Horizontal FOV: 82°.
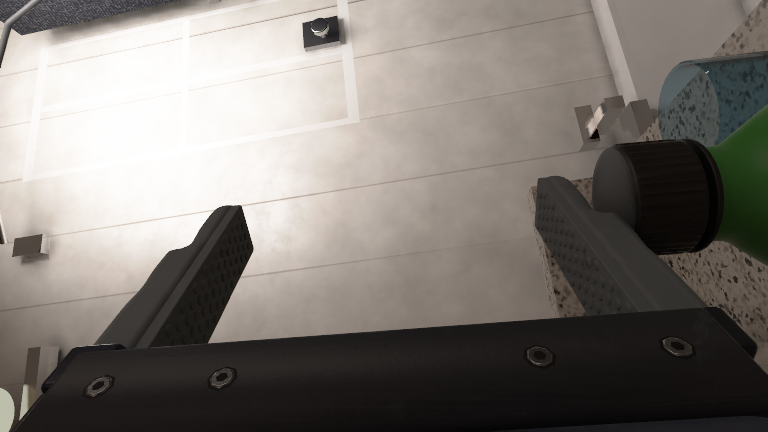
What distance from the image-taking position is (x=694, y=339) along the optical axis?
0.068 m

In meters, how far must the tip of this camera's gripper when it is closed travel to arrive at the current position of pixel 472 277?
1.047

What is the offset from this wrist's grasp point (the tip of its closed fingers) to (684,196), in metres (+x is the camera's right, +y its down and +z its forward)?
(0.077, -0.005, -0.048)

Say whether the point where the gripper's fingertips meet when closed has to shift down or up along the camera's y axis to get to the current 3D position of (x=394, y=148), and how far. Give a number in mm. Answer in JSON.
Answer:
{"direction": "up", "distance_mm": 200}

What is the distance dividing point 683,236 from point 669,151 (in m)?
0.024

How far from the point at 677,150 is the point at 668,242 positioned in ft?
0.083

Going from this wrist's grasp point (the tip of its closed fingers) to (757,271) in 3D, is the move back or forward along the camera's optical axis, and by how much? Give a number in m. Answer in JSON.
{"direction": "forward", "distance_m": 0.173}

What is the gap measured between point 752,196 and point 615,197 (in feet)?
0.105

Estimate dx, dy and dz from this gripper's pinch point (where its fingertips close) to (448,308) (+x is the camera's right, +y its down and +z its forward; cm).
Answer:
(16.8, 24.4, 99.5)

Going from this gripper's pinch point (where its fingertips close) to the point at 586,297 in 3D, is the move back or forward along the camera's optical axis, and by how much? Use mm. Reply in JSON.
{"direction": "back", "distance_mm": 43}

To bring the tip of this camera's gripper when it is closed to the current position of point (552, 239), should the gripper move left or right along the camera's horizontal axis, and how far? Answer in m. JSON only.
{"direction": "right", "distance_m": 0.053}

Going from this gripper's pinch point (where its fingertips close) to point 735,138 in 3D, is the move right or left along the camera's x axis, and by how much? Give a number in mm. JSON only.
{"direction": "right", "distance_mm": 100}

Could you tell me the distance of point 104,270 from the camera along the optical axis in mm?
1350

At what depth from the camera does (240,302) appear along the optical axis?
4.112 ft

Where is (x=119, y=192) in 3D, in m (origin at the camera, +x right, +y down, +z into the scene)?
(-0.851, -0.076, 1.419)

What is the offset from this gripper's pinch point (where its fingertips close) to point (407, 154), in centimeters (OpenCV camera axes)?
(6.7, -18.1, 113.4)

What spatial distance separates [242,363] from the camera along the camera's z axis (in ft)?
0.241

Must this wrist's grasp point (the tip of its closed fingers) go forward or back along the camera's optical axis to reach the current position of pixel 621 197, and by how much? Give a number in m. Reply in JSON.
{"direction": "back", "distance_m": 0.037}

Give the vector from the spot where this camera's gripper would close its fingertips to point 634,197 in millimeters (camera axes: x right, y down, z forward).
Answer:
(65, -5, -45)

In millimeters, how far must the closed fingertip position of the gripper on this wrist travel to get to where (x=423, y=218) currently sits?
1078
